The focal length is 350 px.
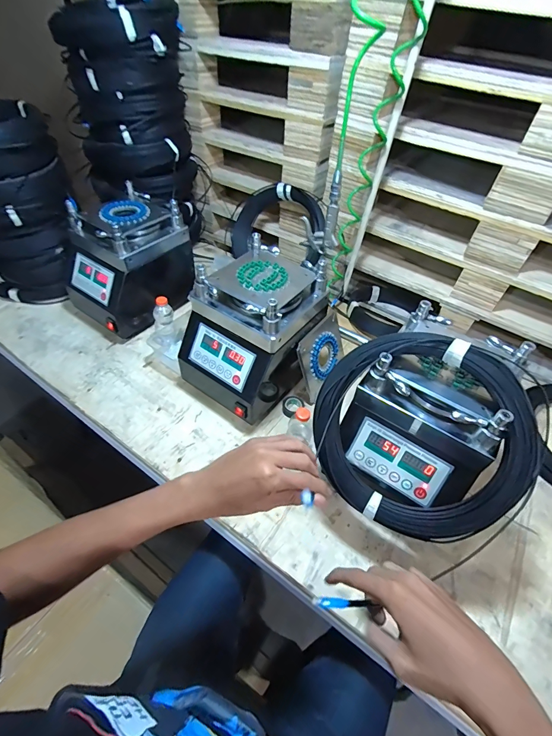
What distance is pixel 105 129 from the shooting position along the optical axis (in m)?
1.018

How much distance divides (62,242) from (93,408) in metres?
0.487

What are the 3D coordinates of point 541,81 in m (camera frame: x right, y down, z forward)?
(0.522, -0.564, 0.681)

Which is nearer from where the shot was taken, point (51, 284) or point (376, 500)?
point (376, 500)

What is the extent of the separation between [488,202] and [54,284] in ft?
3.850

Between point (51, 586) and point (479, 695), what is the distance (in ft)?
1.290

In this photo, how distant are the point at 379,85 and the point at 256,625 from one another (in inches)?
60.91

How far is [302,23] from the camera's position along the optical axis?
85.5cm

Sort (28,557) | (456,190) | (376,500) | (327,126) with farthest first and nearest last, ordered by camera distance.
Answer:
(327,126)
(456,190)
(376,500)
(28,557)

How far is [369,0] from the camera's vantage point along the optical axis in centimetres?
71.0

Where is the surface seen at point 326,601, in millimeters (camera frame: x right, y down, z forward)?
(51, 239, 353)

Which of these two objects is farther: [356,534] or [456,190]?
[456,190]

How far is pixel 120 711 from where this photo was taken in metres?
0.251

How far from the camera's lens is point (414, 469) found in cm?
56.4

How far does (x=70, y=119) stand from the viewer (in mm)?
1071

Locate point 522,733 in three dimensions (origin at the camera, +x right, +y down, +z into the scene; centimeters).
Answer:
(17.7, 26.3, 24.8)

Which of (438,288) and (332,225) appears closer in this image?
(332,225)

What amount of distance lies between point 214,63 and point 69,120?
0.493m

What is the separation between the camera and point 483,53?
3.210 ft

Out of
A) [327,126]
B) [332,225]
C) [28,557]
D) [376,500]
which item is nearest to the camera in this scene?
[28,557]

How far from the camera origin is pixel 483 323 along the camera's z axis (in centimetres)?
98.2

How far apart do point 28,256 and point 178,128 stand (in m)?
0.593

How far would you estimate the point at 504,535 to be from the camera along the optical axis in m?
0.641
